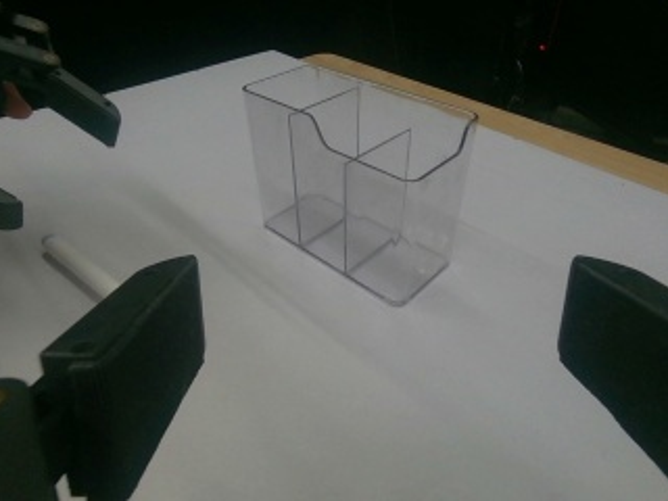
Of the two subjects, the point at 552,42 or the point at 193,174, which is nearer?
the point at 193,174

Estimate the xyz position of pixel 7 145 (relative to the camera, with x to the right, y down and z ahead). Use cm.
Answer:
(-31.3, -10.1, 43.0)

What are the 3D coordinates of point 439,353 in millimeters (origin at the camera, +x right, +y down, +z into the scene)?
(56, 55, 242)

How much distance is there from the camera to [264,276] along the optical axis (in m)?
0.289

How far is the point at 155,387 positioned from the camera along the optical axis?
0.072m

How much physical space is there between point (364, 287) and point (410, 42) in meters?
1.431

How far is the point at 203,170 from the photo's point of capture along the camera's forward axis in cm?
39.6

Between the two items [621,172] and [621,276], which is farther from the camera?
[621,172]

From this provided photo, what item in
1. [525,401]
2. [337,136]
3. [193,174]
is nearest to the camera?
[525,401]

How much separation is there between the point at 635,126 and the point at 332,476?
182.7 cm

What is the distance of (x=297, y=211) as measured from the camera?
0.288 meters

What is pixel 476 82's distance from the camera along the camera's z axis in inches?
68.10

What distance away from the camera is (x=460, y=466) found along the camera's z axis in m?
0.195

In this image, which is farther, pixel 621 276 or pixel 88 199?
pixel 88 199

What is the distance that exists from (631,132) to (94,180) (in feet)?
5.881

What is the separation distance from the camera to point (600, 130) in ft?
5.572

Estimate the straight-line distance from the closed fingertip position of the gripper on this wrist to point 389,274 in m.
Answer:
0.149

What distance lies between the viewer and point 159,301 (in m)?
0.073

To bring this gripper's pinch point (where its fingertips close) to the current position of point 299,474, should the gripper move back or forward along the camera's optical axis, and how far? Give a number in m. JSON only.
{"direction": "forward", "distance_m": 0.079}

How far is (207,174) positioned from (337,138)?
15.4 cm

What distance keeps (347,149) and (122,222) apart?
0.177 m

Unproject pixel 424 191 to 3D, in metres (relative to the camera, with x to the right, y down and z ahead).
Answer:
(0.044, -0.029, 0.222)

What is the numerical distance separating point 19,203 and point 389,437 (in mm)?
192

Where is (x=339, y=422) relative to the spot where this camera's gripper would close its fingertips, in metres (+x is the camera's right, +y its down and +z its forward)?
(-0.006, 0.072, 0.098)

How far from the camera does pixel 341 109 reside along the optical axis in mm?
276

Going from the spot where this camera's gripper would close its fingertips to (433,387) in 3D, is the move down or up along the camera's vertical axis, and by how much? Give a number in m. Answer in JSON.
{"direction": "down", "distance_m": 0.060}

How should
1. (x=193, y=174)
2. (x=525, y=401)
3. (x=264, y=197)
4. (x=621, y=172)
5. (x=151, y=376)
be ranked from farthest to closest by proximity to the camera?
(x=621, y=172) > (x=193, y=174) > (x=264, y=197) > (x=525, y=401) > (x=151, y=376)
